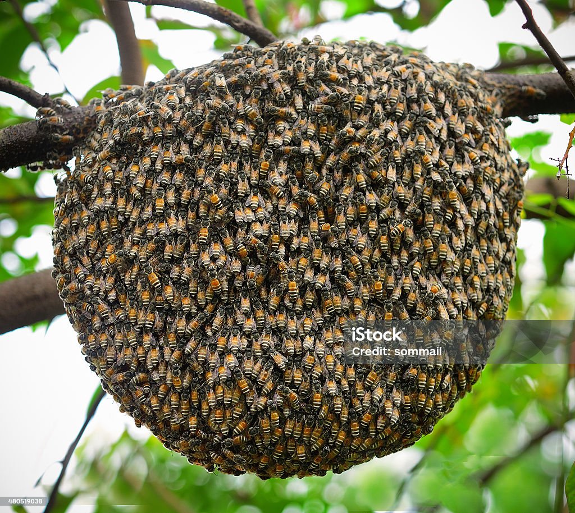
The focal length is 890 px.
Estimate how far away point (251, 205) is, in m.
0.335
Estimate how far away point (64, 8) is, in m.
0.529
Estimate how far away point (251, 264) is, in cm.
33.6
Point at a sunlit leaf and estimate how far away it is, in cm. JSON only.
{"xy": [101, 88], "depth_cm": 48.7}
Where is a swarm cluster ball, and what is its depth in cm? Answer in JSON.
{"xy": [286, 248], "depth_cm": 33.6}
